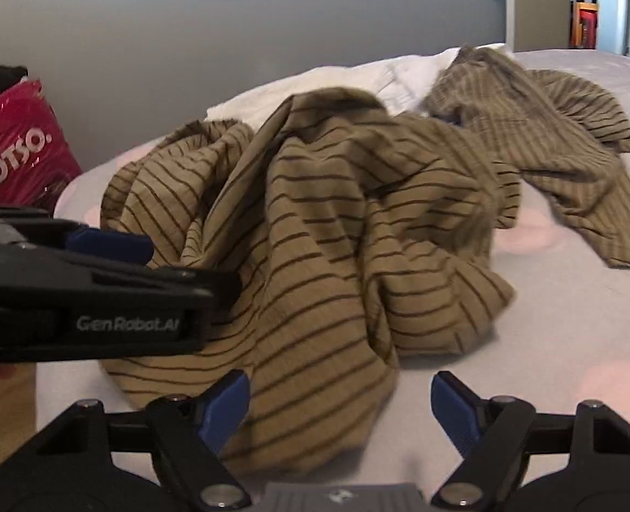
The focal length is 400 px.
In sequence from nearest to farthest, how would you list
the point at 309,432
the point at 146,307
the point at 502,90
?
1. the point at 146,307
2. the point at 309,432
3. the point at 502,90

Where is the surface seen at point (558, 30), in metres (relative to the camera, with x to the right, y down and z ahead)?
(1.448, -1.419, 1.860)

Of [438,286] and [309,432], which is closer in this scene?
[309,432]

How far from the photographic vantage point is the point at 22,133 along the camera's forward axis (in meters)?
0.872

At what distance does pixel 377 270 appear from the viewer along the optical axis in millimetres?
210

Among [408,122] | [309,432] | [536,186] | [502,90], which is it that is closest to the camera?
[309,432]

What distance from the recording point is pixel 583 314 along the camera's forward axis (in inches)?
9.28

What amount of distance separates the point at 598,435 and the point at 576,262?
0.250 metres

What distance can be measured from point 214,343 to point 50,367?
0.168 metres

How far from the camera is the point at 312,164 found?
0.692ft

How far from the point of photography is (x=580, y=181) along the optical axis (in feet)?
1.062

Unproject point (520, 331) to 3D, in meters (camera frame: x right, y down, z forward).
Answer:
(0.134, 0.048, 0.235)

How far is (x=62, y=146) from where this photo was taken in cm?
101.4

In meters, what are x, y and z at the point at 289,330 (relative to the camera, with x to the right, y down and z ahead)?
(-0.012, 0.034, 0.181)

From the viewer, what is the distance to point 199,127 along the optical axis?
16.06 inches

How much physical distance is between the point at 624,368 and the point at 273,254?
0.752 ft

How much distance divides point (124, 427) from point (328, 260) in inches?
5.59

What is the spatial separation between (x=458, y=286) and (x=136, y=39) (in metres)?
1.465

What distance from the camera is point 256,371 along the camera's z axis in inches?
7.12

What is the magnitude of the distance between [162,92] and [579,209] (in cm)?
145.2

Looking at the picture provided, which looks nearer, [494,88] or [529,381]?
[529,381]

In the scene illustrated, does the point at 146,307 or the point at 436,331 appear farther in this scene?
the point at 436,331

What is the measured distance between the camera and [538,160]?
1.163ft
